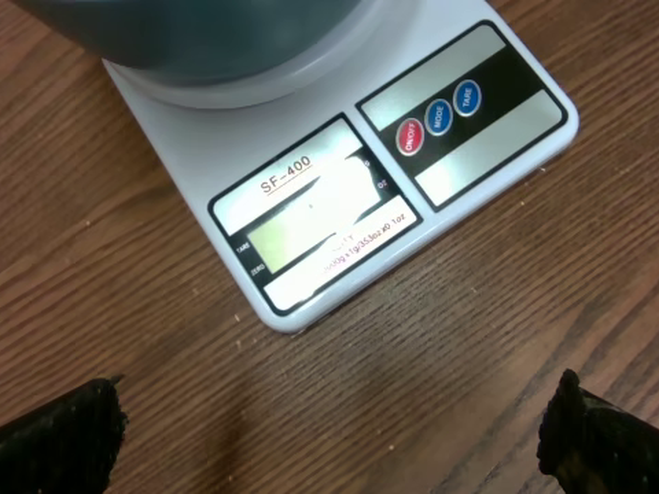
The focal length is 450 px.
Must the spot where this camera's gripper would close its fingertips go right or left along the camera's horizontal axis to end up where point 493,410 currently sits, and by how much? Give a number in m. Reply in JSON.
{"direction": "right", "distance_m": 0.060}

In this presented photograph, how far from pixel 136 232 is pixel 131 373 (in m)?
0.063

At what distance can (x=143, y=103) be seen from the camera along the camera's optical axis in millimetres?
196

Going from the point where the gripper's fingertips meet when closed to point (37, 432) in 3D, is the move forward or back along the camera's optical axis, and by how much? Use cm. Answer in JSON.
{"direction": "back", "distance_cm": 2.4}

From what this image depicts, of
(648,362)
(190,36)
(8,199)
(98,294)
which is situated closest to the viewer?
(190,36)

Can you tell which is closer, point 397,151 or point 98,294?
point 397,151

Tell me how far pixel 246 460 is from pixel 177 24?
15.3cm

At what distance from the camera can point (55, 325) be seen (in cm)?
20.0

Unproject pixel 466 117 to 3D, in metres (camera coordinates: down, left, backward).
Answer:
(-0.052, -0.055, -0.179)

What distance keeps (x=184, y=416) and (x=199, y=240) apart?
0.074m

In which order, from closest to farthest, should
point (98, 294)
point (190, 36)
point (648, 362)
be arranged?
point (190, 36)
point (648, 362)
point (98, 294)

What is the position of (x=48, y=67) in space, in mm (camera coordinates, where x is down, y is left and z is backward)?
(-95, 149, -239)

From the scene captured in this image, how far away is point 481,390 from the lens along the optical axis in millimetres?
168

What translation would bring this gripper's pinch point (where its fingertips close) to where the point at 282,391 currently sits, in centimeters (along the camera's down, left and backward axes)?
(2.4, 2.0, -8.3)

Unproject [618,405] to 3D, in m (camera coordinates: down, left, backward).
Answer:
(0.059, -0.107, -0.161)

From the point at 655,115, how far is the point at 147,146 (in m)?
0.230

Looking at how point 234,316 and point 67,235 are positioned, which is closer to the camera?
point 234,316

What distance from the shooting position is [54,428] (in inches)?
2.93

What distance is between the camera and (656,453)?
0.064 meters

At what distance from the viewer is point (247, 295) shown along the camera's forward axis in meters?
0.174

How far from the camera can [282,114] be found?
185 mm

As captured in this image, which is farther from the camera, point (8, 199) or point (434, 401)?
point (8, 199)

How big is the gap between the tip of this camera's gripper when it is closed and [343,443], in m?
0.086

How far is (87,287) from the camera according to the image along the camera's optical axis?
0.202 meters

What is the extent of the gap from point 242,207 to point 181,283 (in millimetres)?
46

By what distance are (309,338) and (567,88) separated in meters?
0.158

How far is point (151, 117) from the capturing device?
0.194 meters
